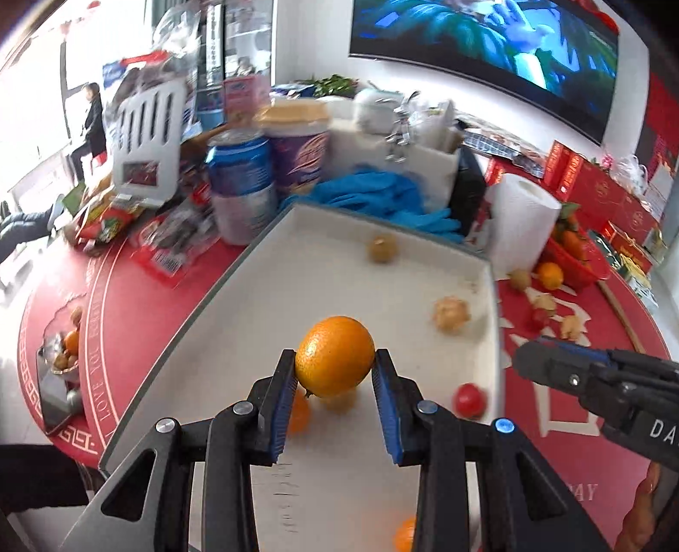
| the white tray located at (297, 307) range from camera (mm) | 208 |
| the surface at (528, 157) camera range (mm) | 1169 |
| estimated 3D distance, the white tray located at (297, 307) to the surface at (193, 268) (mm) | 121 |
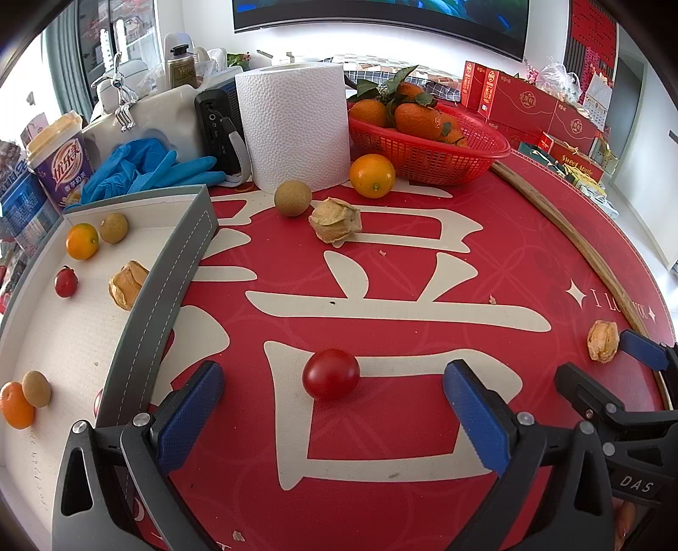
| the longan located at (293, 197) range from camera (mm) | 161 |
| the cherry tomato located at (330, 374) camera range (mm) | 95 |
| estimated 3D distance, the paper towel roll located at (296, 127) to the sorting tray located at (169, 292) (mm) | 129 |
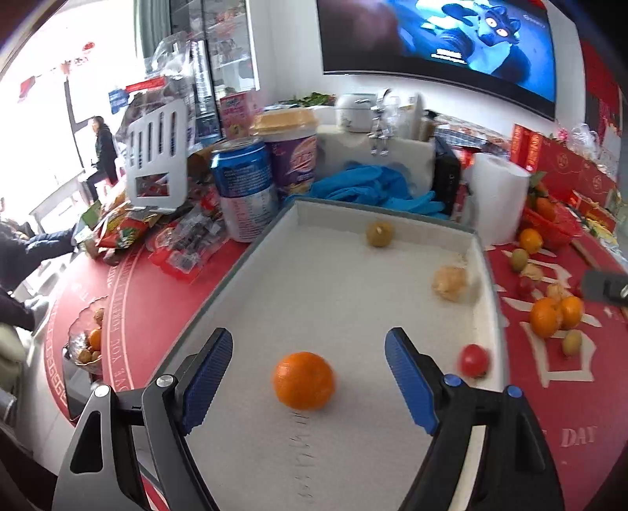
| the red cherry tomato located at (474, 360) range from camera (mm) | 124 |
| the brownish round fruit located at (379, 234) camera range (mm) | 233 |
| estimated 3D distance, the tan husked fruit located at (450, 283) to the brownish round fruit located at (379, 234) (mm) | 89 |
